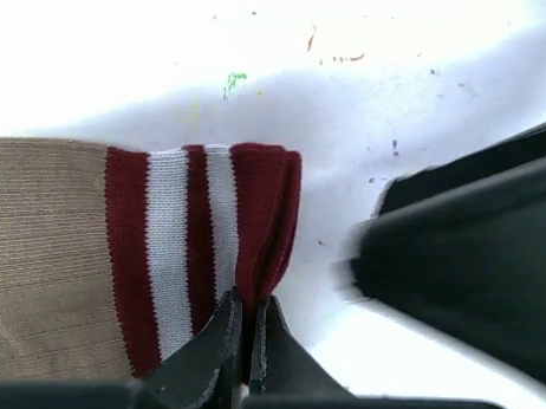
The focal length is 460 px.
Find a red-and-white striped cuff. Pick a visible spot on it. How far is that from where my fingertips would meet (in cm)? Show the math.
Where the fingertips would meet: at (255, 304), depth ≈ 14.9 cm
Red-and-white striped cuff: at (202, 215), depth ≈ 14.0 cm
Forward = object depth - fingertip depth = 14.0 - 14.9 = -0.9 cm
Right of the fingertips ≈ -1.6 cm
Down from the fingertips ≈ -2.8 cm
Distance = sqrt(forward^2 + right^2 + down^2) = sqrt((-0.9)^2 + (-1.6)^2 + (-2.8)^2) = 3.3 cm
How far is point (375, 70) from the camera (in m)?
0.166
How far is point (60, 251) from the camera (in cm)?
12.6
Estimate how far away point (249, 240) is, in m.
0.143
